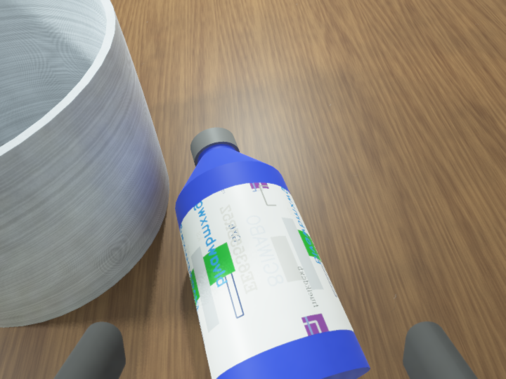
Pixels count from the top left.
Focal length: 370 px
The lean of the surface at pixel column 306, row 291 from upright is 62°.
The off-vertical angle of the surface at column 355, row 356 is 39°.
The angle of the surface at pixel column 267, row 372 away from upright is 72°.
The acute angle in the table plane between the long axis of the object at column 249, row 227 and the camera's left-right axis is 73°.
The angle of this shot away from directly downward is 36°.
